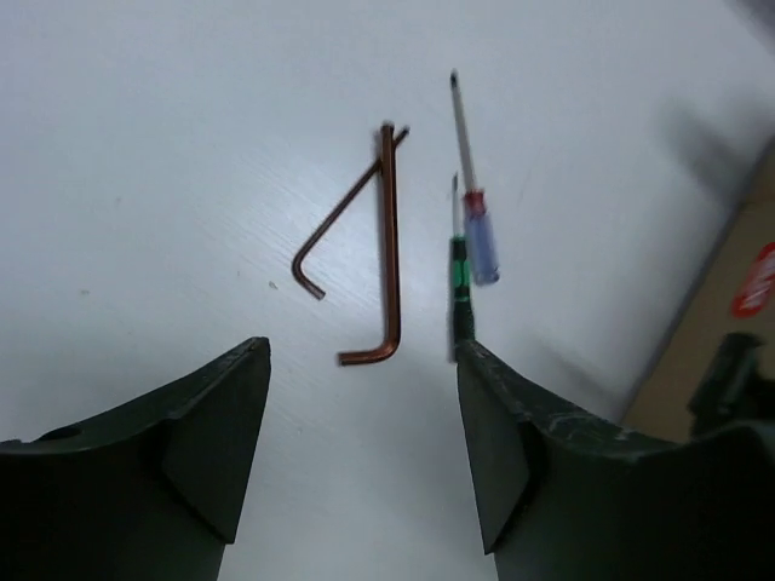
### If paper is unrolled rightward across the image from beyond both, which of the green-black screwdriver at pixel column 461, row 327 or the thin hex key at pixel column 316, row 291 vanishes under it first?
The thin hex key.

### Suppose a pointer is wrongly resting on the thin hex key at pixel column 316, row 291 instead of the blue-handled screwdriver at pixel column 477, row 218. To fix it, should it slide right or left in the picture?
Right.

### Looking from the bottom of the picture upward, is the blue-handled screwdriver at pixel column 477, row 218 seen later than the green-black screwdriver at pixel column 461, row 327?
Yes.

